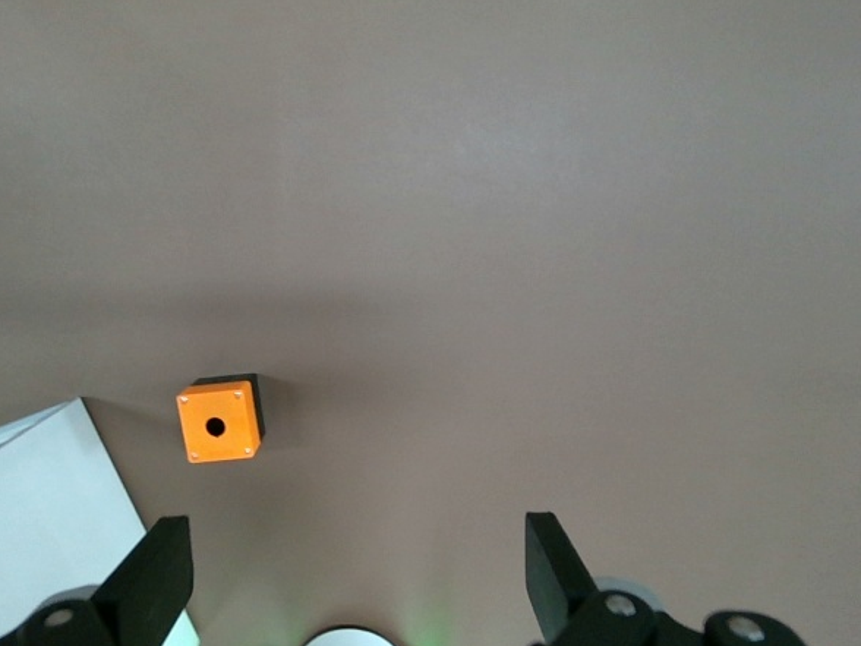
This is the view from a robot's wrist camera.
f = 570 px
(1) How far am I from the metal bolt at pixel (741, 627), measured at the fingertips? (Unit: millimeters)
Solution: approximately 98 mm
